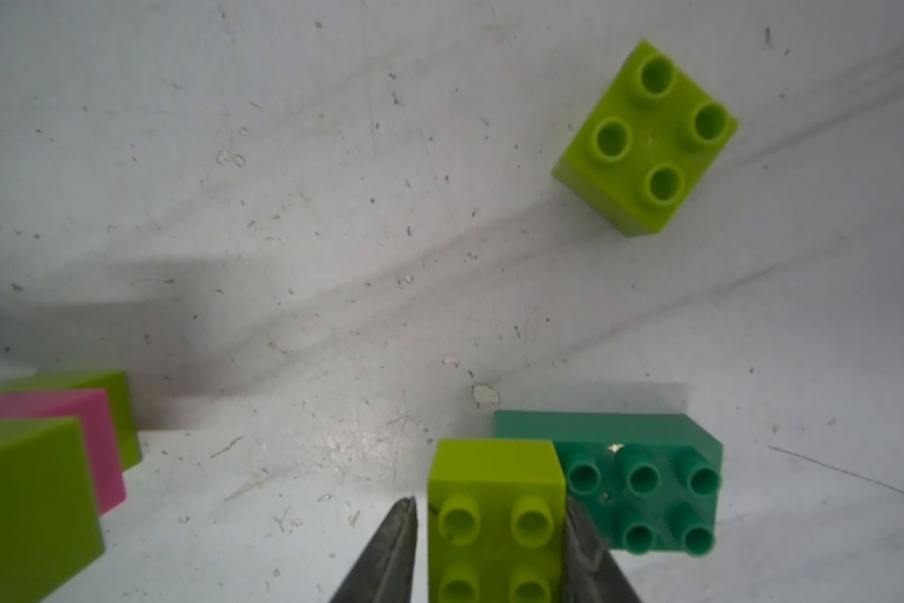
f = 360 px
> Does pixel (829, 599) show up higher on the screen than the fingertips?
No.
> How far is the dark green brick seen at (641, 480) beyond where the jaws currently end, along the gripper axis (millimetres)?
Approximately 5mm.
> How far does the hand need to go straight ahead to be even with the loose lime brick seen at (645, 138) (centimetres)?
Still 3.5cm.
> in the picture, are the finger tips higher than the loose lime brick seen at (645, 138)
No.
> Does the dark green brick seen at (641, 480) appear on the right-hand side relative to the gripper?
yes
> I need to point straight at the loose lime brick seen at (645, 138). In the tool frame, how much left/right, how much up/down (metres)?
It's 0.038m right and 0.084m up in the gripper's frame.
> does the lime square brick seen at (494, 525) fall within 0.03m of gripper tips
yes
